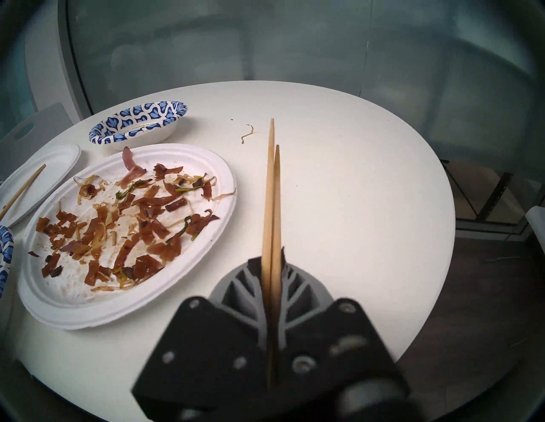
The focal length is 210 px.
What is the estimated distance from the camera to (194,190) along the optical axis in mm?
239

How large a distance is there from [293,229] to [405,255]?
9.9 centimetres

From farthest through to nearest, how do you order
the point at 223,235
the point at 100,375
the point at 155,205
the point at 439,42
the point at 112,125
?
the point at 439,42
the point at 112,125
the point at 155,205
the point at 223,235
the point at 100,375

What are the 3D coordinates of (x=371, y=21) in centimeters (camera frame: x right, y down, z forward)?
(33.6, -61.1, 56.3)

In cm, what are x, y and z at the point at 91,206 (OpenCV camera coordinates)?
(-21.9, 0.1, 22.6)

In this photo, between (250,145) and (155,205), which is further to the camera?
(250,145)

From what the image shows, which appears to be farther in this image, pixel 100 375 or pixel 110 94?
pixel 110 94

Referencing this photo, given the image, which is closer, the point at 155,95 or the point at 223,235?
the point at 223,235

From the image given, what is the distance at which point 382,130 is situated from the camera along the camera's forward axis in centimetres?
35.1

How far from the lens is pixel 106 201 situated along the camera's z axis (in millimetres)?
233

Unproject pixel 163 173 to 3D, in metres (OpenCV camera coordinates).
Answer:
(-0.142, -0.043, 0.268)

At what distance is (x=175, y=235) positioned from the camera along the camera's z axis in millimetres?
185

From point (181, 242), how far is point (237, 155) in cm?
16.1

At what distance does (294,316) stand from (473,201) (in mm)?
1627

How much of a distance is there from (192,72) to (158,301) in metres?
0.951

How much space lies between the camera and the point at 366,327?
6.3 centimetres

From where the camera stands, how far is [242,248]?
177 millimetres

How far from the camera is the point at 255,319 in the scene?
0.074 metres

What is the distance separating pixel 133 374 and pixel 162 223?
134 mm

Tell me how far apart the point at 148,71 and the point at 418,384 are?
5.698ft

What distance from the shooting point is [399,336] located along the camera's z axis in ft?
0.388

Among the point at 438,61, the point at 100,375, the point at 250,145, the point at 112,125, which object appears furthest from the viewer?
the point at 438,61

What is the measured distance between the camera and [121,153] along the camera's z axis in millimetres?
280
